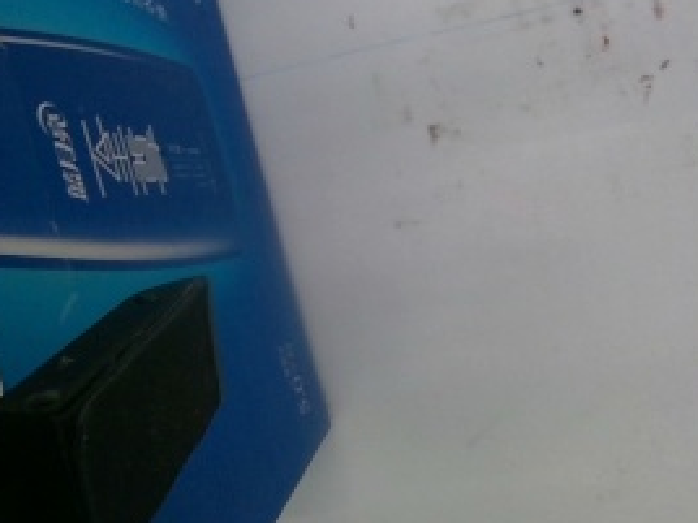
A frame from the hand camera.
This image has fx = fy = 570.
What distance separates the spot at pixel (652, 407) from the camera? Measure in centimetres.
24.2

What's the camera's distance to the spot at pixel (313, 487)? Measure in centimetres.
28.0

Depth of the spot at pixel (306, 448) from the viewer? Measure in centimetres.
23.4

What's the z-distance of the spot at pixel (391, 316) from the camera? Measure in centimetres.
25.8

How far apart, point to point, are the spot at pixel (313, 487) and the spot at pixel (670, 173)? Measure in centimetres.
22.0

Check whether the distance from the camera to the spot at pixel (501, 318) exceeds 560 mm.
No

